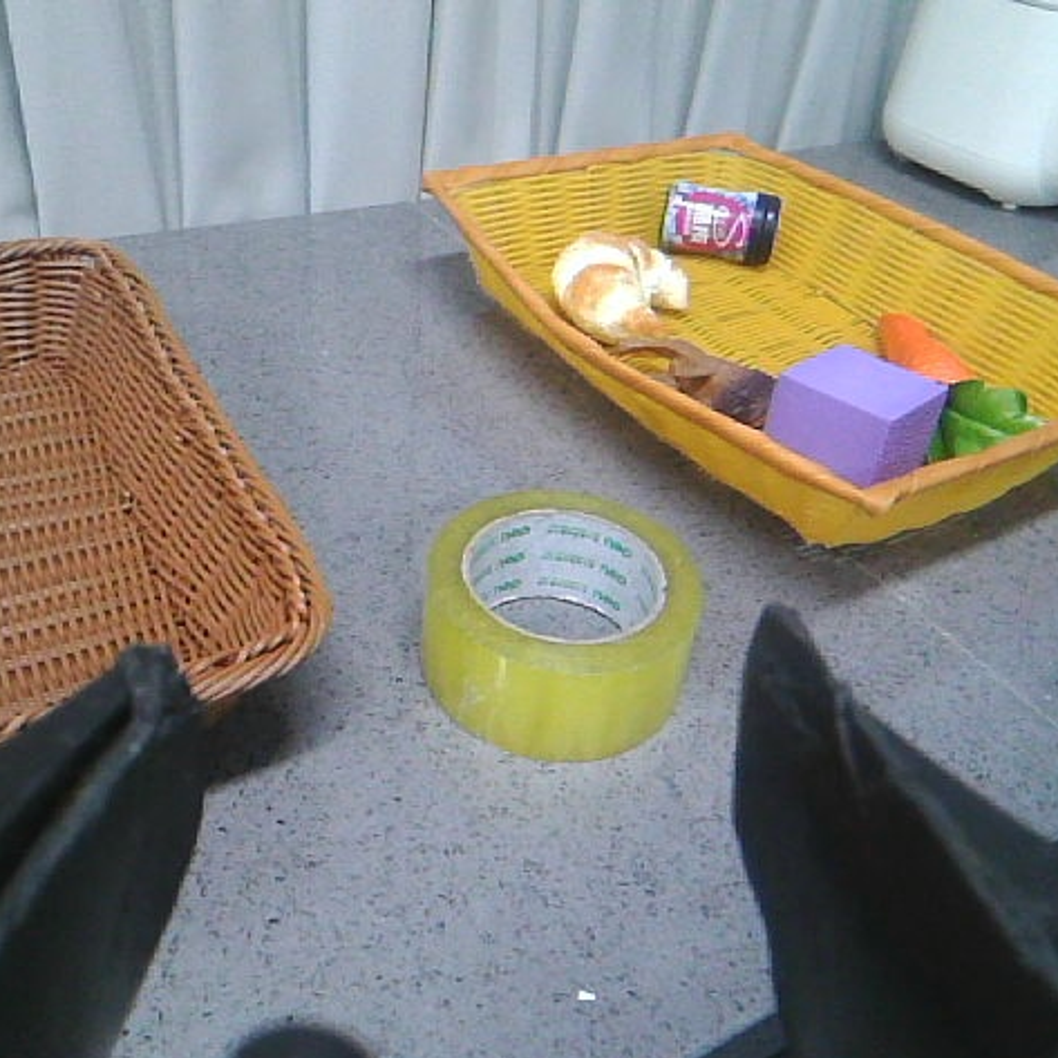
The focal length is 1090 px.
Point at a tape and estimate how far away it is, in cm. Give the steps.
Pixel: (551, 694)
Edges: (426, 617), (692, 635)
Apparent span = sqrt((692 - 426)^2 + (635 - 617)^2) = 267 px
Actual span: about 10.1 cm
Depth = focal length * actual span / apparent span = 1090 * 10.1 / 267 = 41.2 cm
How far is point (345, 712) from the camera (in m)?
0.430
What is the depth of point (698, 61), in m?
0.931
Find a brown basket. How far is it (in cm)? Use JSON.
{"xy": [25, 493], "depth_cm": 50.2}
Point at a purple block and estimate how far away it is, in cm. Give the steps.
Pixel: (855, 412)
Edges: (776, 382), (927, 445)
Apparent span = sqrt((927 - 776)^2 + (445 - 382)^2) = 164 px
Actual span: about 8.0 cm
Depth = focal length * actual span / apparent span = 1090 * 8.0 / 164 = 53.2 cm
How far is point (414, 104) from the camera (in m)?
0.815
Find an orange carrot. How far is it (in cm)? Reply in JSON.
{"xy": [909, 345], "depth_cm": 64.9}
